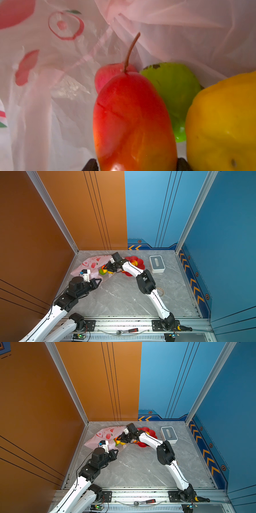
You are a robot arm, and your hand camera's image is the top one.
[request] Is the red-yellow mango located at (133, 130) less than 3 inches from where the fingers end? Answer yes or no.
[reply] yes
